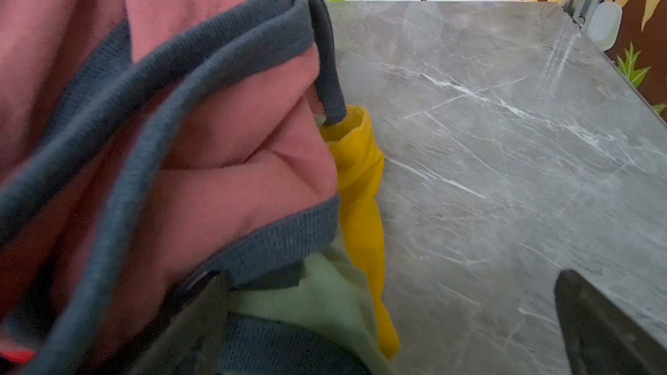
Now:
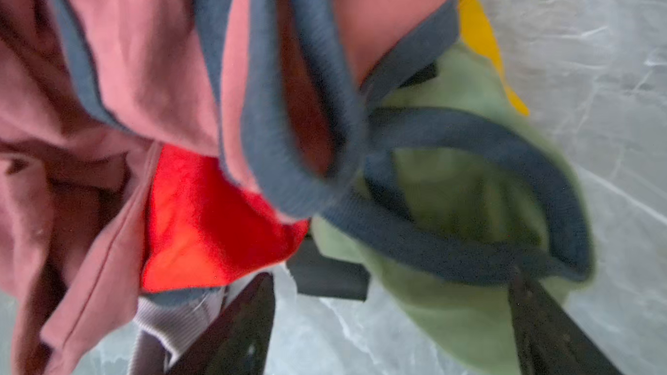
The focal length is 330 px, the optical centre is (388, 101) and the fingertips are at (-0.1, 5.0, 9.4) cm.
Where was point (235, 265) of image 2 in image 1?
out of view
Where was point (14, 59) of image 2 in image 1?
out of view
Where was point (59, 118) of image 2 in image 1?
out of view
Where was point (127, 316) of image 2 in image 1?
out of view
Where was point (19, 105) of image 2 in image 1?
out of view
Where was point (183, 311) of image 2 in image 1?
out of view
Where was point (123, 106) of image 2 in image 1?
out of view
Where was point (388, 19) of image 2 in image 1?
[252, 204]
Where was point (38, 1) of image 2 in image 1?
out of view
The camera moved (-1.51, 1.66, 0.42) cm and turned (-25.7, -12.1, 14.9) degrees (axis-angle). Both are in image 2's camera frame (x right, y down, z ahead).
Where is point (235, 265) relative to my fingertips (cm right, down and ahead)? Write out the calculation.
Same point in image 1: out of view, so can't triangulate
Depth by eye ≈ 13.0 cm
Right of the camera ≈ -6.1 cm
Down from the camera ≈ 6.0 cm
Offset = (right, down, depth) - fingertips = (-6.1, 6.0, 13.0) - (-0.1, 5.0, 9.4) = (-6.0, 1.0, 3.6) cm
Would closing now pinch that exact spot? no
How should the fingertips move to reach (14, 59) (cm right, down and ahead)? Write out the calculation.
Same point in image 1: out of view, so can't triangulate
Depth by eye ≈ 11.3 cm
Right of the camera = (x - centre x) × depth / focal length = (14 - 388) × 11.3 / 330 = -12.8 cm
Down from the camera = (y - centre y) × depth / focal length = (59 - 101) × 11.3 / 330 = -1.4 cm
Offset = (right, down, depth) - fingertips = (-12.8, -1.4, 11.3) - (-0.1, 5.0, 9.4) = (-12.7, -6.4, 1.9) cm
Would closing now pinch that exact spot? no
